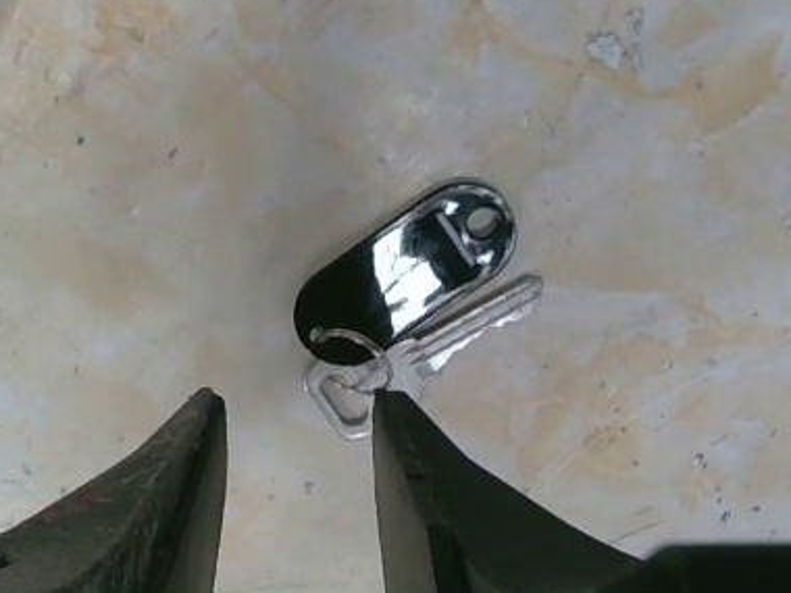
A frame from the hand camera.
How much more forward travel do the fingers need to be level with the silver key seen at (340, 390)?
1.6 cm

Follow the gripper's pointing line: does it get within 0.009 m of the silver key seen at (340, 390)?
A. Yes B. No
B.

